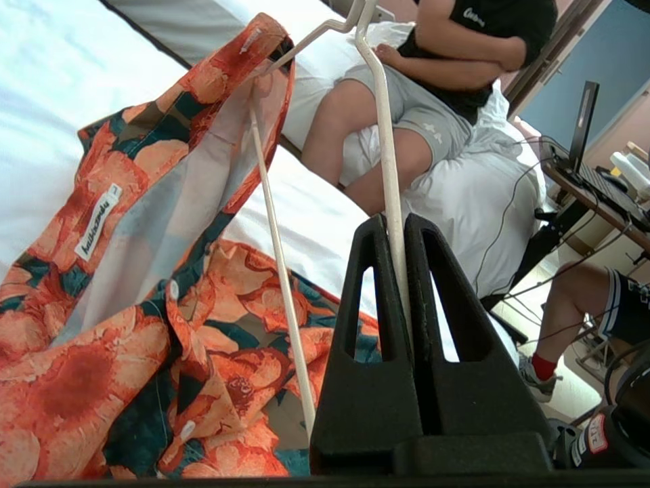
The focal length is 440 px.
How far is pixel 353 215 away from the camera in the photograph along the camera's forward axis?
69.7cm

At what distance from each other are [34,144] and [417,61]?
1099 mm

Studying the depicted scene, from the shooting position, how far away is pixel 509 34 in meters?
1.189

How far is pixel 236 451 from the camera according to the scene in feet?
1.073

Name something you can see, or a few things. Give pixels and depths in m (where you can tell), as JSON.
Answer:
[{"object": "laptop", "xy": [584, 128]}, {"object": "seated person", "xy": [424, 81], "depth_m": 1.316}, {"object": "wire hanger", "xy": [389, 148]}]

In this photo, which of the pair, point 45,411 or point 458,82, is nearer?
point 45,411

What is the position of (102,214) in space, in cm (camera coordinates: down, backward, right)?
(-2.1, -32.4, -15.8)

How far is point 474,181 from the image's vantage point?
123.2 centimetres

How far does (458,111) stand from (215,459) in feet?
4.306

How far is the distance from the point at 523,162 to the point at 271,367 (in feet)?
4.174

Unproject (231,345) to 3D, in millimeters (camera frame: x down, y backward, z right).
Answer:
(88, -388, -81)

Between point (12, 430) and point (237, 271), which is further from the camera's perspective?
point (237, 271)

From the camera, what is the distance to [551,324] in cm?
151.5

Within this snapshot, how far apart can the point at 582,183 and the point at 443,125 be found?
1.435 ft

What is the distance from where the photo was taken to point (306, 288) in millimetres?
468

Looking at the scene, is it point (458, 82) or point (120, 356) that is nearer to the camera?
point (120, 356)

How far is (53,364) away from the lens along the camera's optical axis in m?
0.230

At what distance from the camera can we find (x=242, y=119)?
0.324 meters
